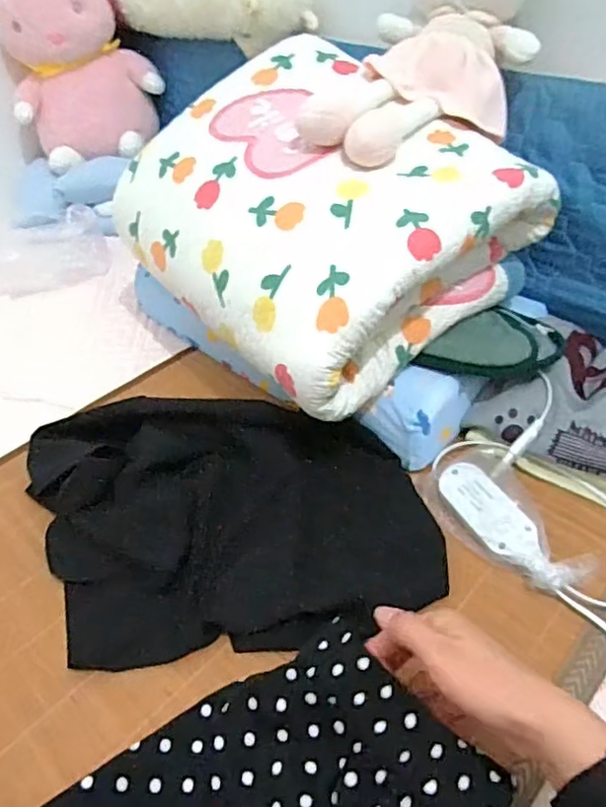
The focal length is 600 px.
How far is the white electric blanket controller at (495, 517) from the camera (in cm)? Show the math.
Endpoints: (449, 464), (545, 573)
Real size ≈ 13.6 cm
Apparent size = √((545 − 449)² + (573 − 464)²) = 145 px
Distance from the camera = focal length × real size ÷ apparent size = 600 × 13.6 ÷ 145 = 56.3 cm
